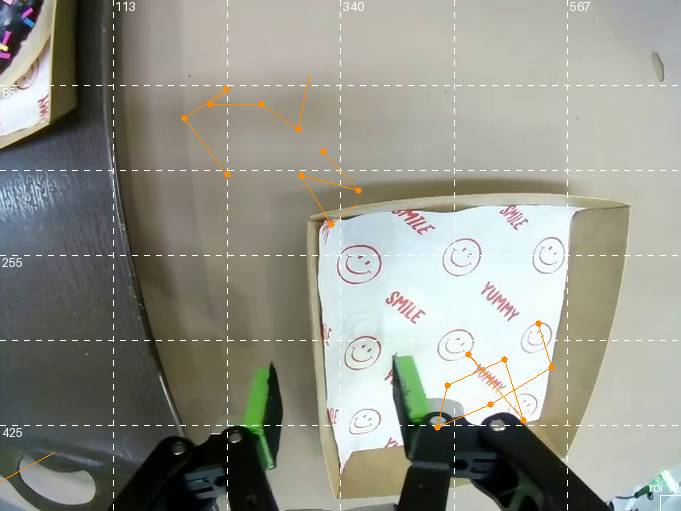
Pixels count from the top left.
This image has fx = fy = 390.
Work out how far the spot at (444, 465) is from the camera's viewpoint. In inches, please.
Depth: 3.1 inches.
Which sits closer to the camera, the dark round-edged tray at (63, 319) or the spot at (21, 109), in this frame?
the spot at (21, 109)
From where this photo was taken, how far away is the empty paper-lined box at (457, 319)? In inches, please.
Estimated at 6.7 inches.
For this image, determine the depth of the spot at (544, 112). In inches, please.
It's 5.6 inches away.
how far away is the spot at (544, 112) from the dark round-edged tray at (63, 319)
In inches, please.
About 9.8 inches apart.
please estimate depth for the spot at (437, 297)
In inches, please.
I'd estimate 6.6 inches.
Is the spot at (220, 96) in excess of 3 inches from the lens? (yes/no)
yes
